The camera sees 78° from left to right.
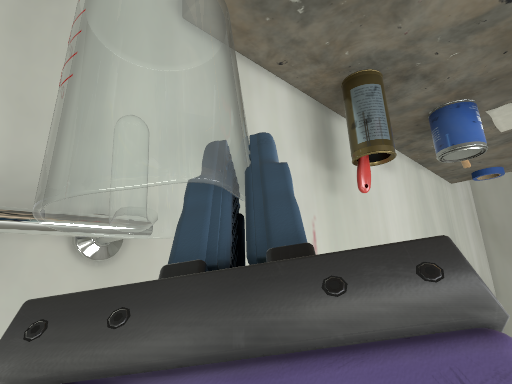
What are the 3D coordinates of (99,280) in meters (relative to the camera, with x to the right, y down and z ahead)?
(-0.154, 0.087, 0.311)

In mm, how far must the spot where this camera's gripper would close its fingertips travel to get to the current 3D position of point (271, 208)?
60

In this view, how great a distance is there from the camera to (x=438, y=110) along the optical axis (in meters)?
0.764

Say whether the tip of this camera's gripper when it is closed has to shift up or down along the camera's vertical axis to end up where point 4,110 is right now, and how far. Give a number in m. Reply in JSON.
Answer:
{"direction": "up", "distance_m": 0.059}

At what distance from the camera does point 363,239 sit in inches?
29.05

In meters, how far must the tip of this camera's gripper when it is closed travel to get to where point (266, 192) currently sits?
0.051

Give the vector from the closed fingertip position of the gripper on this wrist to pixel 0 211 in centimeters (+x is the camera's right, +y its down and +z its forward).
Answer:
(-16.1, 2.7, 5.4)

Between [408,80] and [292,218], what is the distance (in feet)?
2.228

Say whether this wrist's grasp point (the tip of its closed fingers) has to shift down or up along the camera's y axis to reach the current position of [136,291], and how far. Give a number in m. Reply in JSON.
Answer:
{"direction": "down", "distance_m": 0.036}

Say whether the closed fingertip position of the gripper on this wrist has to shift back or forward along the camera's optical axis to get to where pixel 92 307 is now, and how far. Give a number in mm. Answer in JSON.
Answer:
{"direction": "back", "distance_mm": 86}

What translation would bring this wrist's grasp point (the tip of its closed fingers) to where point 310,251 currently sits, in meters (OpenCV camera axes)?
(0.019, 0.029, -0.073)

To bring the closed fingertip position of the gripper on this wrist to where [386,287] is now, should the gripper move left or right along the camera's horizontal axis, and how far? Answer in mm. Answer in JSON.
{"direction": "right", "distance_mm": 30}

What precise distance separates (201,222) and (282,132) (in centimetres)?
51.5

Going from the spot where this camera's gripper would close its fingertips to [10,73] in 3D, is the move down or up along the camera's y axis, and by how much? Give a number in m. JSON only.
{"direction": "up", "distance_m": 0.096}

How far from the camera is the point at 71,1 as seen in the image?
35.2cm

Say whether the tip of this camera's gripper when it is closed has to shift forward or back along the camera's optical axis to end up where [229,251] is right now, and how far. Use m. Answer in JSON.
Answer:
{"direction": "back", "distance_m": 0.063}

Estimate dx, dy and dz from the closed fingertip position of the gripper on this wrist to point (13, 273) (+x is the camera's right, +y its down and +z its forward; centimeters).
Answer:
(-19.7, 8.2, 11.2)

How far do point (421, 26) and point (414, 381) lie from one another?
0.597 metres

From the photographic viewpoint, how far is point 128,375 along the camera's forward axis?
0.055 m

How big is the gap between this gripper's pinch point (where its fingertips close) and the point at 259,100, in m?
0.437
